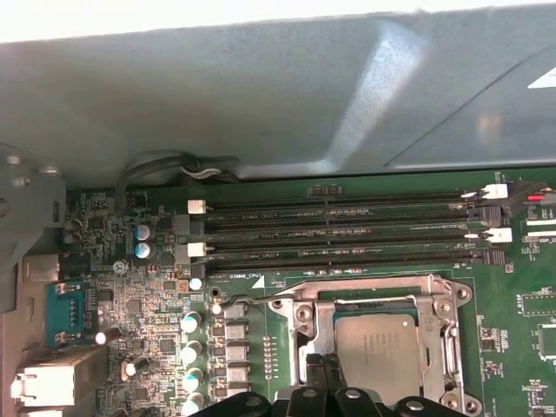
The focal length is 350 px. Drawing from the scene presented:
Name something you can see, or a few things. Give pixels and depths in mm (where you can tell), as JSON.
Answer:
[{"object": "cpu cover", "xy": [375, 301], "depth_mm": 172}, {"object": "thin wire lever", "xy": [241, 301]}]

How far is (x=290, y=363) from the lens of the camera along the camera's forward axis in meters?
0.173

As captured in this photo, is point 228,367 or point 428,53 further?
point 228,367

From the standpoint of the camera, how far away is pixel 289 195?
0.180 m

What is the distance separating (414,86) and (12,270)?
17.5 cm

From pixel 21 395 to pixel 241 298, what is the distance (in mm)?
103

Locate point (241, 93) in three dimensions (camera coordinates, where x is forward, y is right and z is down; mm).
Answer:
(87, -9, -30)

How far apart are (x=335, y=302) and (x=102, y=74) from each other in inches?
5.49

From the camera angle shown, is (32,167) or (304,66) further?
(32,167)

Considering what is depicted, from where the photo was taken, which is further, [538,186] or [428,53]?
[538,186]

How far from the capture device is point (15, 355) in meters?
0.151

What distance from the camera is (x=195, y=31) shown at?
0.061 m

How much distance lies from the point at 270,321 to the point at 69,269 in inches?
3.99

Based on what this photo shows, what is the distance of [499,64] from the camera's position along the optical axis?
0.069 meters

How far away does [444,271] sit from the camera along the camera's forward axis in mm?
175

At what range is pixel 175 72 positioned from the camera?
0.246 ft

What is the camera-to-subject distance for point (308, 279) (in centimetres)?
17.7

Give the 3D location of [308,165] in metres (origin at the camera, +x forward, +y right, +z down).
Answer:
(0.172, 0.015, -0.023)
